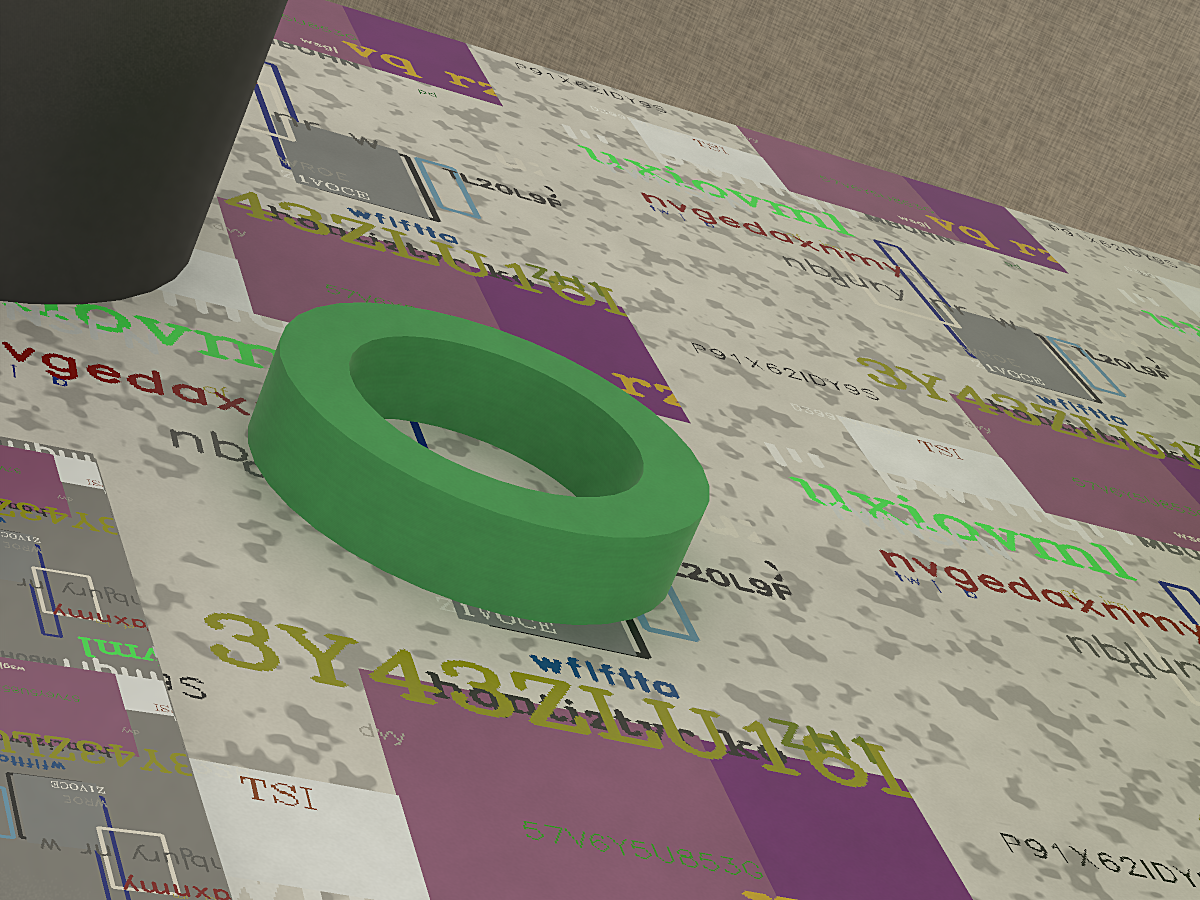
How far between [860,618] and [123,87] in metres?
0.226

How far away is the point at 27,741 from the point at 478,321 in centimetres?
31.4

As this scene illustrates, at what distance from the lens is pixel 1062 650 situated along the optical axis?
681 millimetres

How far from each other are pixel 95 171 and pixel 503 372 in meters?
0.114

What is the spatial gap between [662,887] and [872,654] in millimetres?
150

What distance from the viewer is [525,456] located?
65.6 cm

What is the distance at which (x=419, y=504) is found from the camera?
56.4cm

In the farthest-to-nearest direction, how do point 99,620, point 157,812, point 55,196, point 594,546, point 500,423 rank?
1. point 500,423
2. point 55,196
3. point 594,546
4. point 99,620
5. point 157,812

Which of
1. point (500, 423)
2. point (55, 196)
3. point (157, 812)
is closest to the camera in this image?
point (157, 812)

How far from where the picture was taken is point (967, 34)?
3.367 meters

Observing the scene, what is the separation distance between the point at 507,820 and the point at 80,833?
103 mm

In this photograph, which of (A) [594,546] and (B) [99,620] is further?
(A) [594,546]

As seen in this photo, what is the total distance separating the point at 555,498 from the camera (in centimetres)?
58.2

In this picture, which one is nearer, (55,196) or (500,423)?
(55,196)

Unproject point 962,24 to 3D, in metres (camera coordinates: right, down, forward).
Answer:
(0.481, -0.565, 3.366)

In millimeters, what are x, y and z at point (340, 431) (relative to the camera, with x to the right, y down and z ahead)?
(-58, -4, 570)

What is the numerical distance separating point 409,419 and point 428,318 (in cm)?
2.6

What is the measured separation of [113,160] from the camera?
61.8cm

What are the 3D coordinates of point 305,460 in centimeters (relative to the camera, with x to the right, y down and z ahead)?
(-6.7, 0.2, 57.8)

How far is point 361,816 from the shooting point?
1.571 feet

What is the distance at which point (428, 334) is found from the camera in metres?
0.642

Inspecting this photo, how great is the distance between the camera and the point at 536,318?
75.4 centimetres

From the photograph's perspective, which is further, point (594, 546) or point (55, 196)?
point (55, 196)
